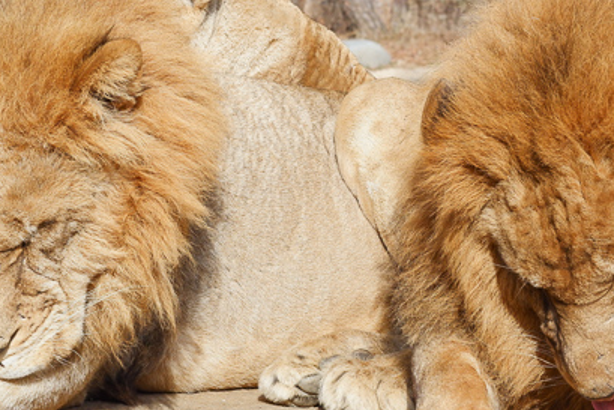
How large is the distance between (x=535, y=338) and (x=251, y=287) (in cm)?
128

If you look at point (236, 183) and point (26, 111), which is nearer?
point (26, 111)

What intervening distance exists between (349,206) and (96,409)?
4.45 ft

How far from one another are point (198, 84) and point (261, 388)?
1203 mm

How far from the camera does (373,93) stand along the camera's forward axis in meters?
4.73

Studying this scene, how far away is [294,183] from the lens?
4.42 meters

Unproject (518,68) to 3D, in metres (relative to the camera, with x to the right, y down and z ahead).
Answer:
(0.53, -0.34, 2.99)

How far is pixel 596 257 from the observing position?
2.78 metres

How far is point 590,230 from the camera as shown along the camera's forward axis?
2774 millimetres

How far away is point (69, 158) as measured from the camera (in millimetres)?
2990

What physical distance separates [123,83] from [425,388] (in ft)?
3.86

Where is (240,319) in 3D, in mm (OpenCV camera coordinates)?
(-231, 398, 4130)

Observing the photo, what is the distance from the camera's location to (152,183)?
3171 millimetres

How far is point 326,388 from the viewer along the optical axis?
3.92 metres

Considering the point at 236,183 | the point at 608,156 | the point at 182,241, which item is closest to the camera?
the point at 608,156

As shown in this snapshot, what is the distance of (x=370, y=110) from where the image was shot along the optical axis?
4.64m

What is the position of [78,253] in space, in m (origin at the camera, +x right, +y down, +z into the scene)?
(-0.59, 0.12, 3.04)

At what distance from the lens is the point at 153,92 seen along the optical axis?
3228 mm

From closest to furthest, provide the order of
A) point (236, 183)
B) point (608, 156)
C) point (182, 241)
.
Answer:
1. point (608, 156)
2. point (182, 241)
3. point (236, 183)

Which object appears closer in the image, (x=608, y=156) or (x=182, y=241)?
(x=608, y=156)

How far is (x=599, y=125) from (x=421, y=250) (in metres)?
0.76

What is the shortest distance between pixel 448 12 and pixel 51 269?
759 inches
